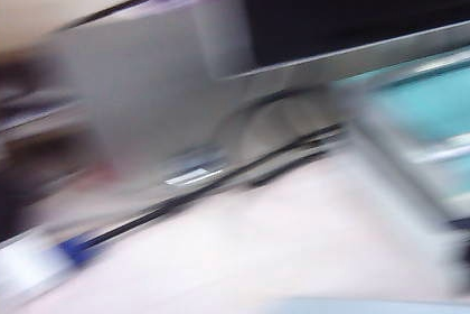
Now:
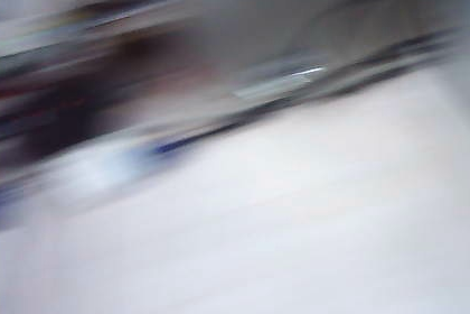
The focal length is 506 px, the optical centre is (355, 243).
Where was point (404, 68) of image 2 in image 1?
[319, 155]
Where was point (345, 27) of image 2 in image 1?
[259, 120]
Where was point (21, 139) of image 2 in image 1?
out of view
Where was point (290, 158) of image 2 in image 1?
[209, 248]
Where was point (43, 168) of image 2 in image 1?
out of view
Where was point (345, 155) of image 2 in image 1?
[264, 241]
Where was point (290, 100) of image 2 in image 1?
[209, 190]
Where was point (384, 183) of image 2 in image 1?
[303, 266]
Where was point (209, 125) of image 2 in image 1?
[126, 219]
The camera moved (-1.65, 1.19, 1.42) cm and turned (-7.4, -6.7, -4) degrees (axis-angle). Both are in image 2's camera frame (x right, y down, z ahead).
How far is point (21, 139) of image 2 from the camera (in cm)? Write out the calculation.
Match in image 1: out of view, so can't triangulate
Depth ~ 43.1 cm
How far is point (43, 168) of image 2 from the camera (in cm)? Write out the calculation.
Match in image 1: out of view, so can't triangulate
Depth ~ 43.9 cm
